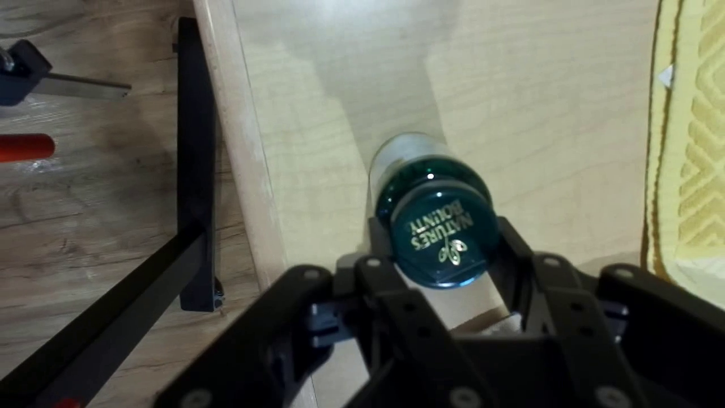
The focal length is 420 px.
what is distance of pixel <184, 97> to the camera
The depth is 89.5 cm.
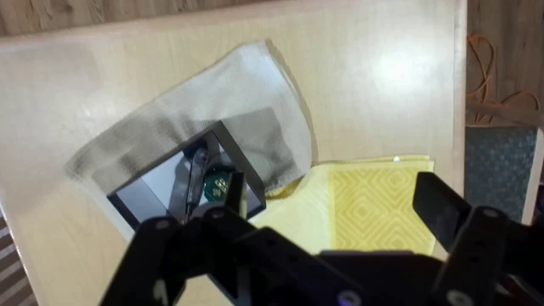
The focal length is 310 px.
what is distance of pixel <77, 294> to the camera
The depth is 54.5 cm.
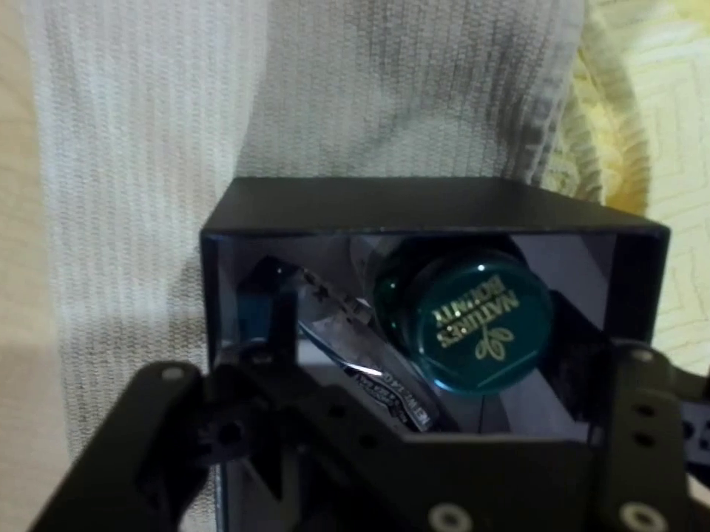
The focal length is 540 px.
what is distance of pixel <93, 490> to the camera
The depth is 8.0 cm.
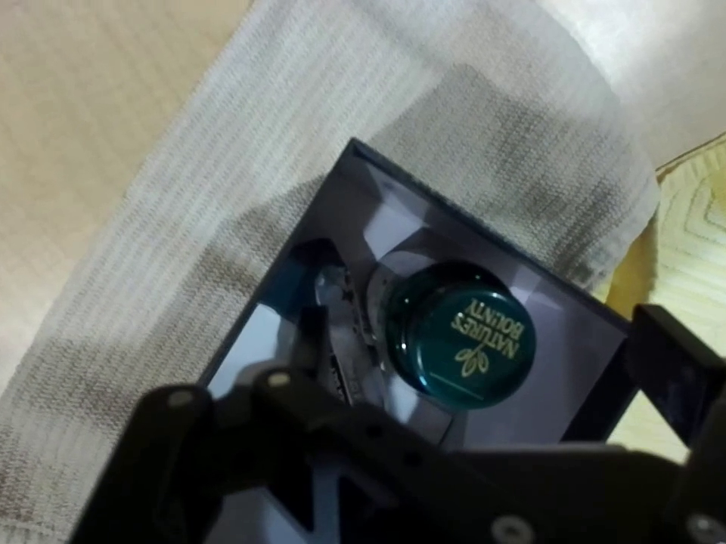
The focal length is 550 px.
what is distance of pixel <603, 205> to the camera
The depth is 26.4 cm.
